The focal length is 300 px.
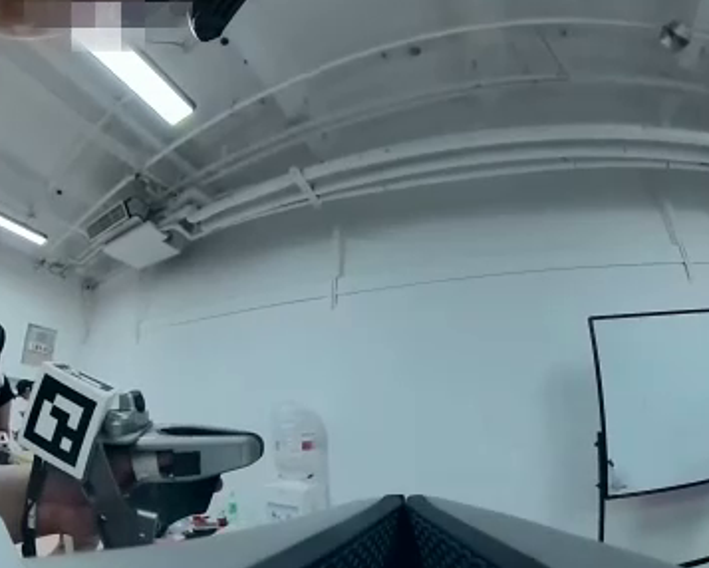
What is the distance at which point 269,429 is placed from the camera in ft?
6.533

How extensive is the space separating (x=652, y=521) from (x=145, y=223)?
14.081 ft

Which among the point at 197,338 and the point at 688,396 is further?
the point at 197,338

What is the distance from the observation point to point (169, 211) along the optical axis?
8.612ft

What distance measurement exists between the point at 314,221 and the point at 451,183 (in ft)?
3.799

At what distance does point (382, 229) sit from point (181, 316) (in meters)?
2.129

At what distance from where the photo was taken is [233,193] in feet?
7.365

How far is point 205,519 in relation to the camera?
5.325 ft

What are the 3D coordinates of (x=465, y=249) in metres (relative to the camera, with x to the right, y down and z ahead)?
(0.743, -0.256, 1.972)

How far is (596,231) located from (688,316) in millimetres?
859

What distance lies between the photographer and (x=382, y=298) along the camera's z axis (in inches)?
80.65

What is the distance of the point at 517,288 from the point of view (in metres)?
1.696

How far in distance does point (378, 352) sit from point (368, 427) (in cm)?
48.8

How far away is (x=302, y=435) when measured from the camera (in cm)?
167.1

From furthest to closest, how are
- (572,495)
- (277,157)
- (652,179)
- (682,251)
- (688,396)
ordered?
(277,157) > (652,179) > (682,251) > (572,495) > (688,396)

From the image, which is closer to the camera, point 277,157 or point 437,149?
point 437,149

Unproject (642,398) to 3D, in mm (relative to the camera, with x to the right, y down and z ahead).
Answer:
(1322, 469, 924)

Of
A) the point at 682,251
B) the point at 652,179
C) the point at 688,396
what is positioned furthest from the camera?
the point at 652,179

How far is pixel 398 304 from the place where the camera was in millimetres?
1980

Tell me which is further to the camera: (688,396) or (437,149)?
(437,149)

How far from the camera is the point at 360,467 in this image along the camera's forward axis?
5.321 feet

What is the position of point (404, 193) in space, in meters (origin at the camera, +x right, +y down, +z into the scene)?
(0.377, -0.727, 2.394)

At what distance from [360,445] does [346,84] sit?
263.7 cm
